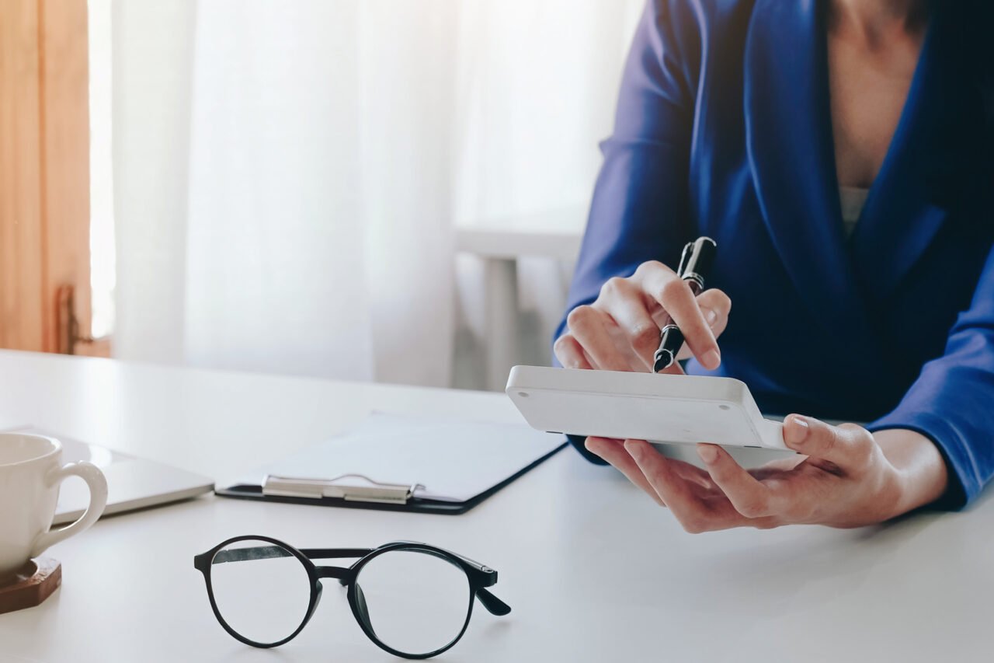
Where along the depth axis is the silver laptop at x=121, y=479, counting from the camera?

~120.4 cm

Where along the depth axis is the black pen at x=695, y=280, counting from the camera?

~123.8 cm

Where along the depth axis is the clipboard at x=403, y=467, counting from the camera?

~125.1 cm

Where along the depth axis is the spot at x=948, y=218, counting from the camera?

~148.6 cm

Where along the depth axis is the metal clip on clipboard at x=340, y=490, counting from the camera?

~118.9 cm

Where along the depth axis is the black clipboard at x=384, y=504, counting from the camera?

~118.0 cm

